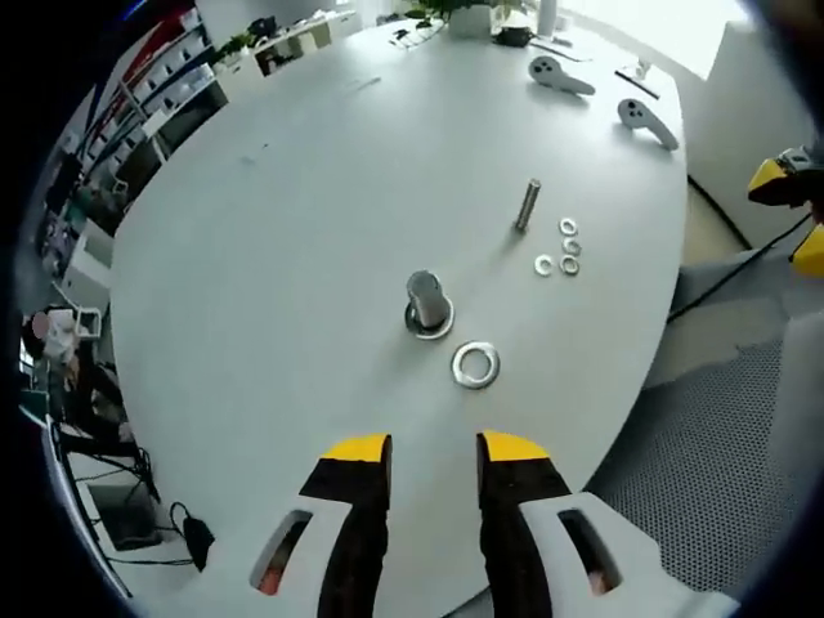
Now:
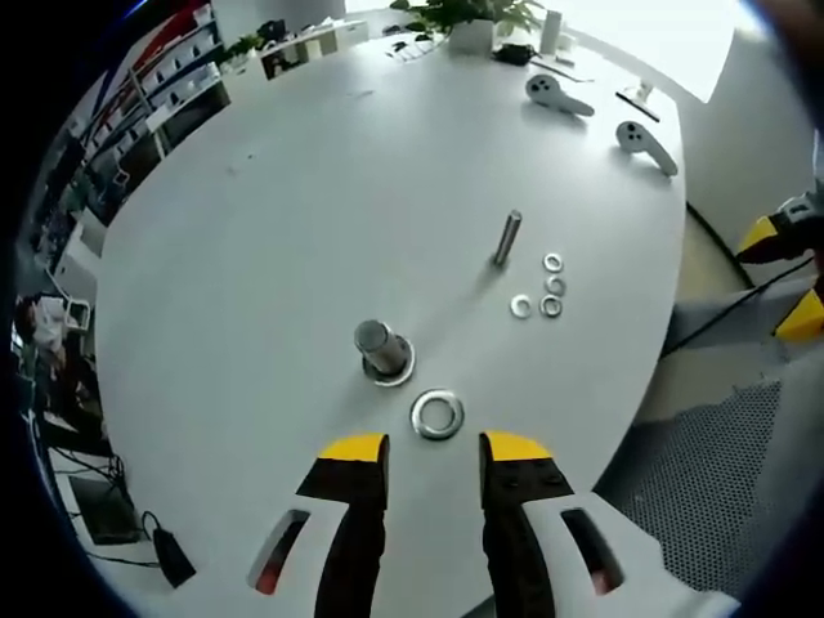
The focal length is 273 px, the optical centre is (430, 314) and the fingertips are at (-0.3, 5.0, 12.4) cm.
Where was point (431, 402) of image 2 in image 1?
[469, 353]
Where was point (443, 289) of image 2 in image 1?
[472, 251]
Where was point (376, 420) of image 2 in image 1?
[418, 372]
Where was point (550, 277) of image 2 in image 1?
[566, 240]
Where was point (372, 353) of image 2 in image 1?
[422, 302]
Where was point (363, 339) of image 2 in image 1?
[415, 287]
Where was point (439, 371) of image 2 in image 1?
[476, 324]
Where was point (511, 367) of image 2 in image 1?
[539, 319]
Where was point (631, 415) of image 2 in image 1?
[643, 377]
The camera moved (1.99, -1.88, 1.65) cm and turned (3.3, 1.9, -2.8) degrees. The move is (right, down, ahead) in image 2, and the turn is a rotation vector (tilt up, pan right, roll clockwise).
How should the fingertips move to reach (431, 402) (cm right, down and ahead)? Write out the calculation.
In image 1: (469, 353)
Lens distortion: too large to triangulate
Depth ≈ 18.1 cm
Right of the camera ≈ 0.1 cm
Down from the camera ≈ 6.1 cm
Offset = (right, down, depth) − fingertips = (0.1, 6.1, 18.1) − (-0.3, 5.0, 12.4) = (0.4, 1.1, 5.7) cm
Between the fingers? no
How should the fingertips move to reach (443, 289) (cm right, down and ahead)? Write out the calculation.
In image 1: (472, 251)
Lens distortion: small
With the camera's turn undone = (472, 251) rotated by (-3.3, -1.9, 2.8) degrees = (465, 269)
Disparity in x = 465 − 443 = 22 px
Pixels from centre = 465 − 430 = 35 px
Depth = (focal length × move right − pixels from centre × move ahead) / disparity = (273 × 1.99 − 35 × 1.65) / 22 = (543.27 − 57.75) / 22 = 485.52 / 22 = 22.1 cm
Right of the camera = (x − centre x) × depth / focal length = (443 − 430) × 22.1 / 273 = 1.1 cm
Down from the camera = (y − centre y) × depth / focal length = (289 − 314) × 22.1 / 273 = -2.0 cm
Offset = (right, down, depth) − fingertips = (1.1, -2.0, 22.1) − (-0.3, 5.0, 12.4) = (1.4, -7.0, 9.7) cm
Between the fingers? no
